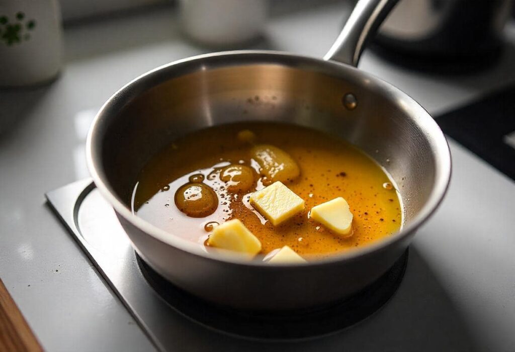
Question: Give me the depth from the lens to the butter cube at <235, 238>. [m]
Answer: About 0.443 m.

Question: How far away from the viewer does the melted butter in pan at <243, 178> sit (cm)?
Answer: About 50.9 cm.

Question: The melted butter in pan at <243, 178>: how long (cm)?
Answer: About 15.5 cm.

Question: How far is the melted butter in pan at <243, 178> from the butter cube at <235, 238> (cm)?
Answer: About 7.3 cm.

